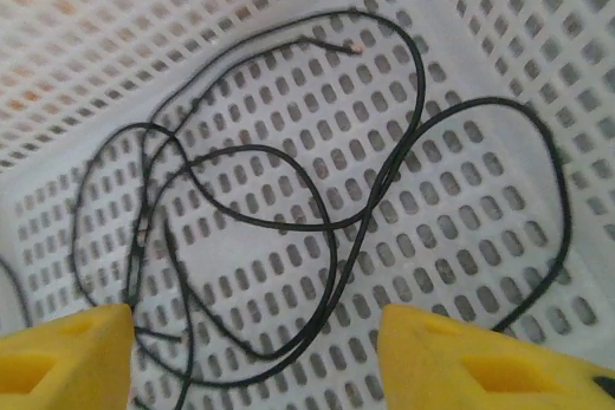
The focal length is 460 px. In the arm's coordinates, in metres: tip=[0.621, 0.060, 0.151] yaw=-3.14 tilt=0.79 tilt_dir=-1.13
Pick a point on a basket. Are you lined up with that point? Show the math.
Basket: pixel (94, 6)
Spot straight below the gripper: (365, 295)
Gap right in the picture: about -0.104 m
Gap up in the picture: about 0.128 m
Picture right, in the arm's axes = (cos(yaw), sin(yaw)) = (cos(-3.14), sin(-3.14)) = (-1.000, -0.002)
Picture up, in the arm's axes = (-sin(yaw), cos(yaw)) = (0.002, -1.000)
Move = gap right * picture right + gap up * picture up = -0.104 * (-1.000, -0.002) + 0.128 * (0.002, -1.000) = (0.104, -0.128) m
New position = tip + move = (0.621, 0.060) + (0.104, -0.128) = (0.725, -0.068) m
Distance to move = sqrt(0.104^2 + (-0.128)^2) = 0.165 m
Lined up (within 0.02 m)? 0.165 >= 0.02, so no
